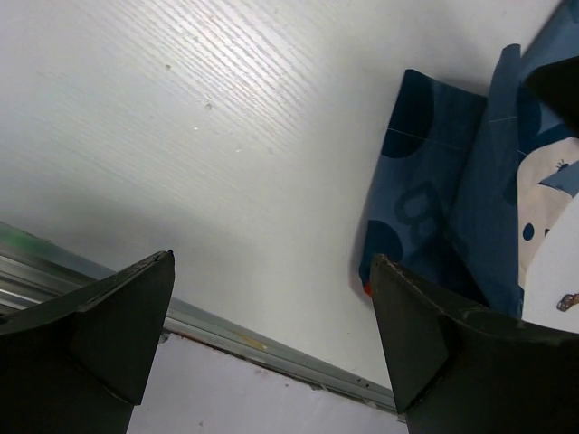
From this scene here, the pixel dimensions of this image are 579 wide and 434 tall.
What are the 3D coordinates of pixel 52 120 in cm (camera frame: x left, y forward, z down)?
(13.8, 21.1, -6.0)

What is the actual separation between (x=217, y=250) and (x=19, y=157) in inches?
5.46

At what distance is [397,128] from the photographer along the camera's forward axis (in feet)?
0.971

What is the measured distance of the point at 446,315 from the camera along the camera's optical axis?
81 millimetres

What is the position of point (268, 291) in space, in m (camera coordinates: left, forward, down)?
(0.012, 0.299, 0.060)

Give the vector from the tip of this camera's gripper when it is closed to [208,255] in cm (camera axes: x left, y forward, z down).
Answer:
(5.1, 12.1, 1.0)

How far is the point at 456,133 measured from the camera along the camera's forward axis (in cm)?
31.6

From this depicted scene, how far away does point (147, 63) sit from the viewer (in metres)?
0.220

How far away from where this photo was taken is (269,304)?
303 mm

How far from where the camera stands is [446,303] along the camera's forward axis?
0.293 feet

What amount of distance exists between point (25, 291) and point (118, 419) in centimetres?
17.5

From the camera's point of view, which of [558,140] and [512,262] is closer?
[512,262]

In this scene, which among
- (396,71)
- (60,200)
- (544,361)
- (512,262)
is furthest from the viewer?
(396,71)

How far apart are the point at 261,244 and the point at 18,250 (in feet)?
0.533

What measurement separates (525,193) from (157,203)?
35.3 centimetres

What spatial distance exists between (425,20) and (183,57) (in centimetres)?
19.2

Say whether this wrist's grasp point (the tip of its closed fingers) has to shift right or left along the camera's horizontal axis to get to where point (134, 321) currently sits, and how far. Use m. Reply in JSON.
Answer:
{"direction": "left", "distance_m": 0.042}

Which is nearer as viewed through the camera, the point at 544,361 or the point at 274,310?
the point at 544,361

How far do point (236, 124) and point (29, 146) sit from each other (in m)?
0.128

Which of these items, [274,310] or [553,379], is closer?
[553,379]

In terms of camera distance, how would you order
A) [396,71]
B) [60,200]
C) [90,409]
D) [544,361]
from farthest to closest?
[396,71] > [60,200] > [90,409] > [544,361]

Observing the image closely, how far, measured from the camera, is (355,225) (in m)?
0.311

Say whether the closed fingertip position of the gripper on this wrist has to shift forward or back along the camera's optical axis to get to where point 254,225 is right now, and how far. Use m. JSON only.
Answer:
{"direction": "forward", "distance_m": 0.128}

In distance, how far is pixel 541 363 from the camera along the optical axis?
4.9 centimetres

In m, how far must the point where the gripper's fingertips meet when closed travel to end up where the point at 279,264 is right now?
0.147

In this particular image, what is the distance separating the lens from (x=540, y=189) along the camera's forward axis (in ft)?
1.206

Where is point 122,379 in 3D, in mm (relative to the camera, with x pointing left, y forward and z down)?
(47, 104, 47)
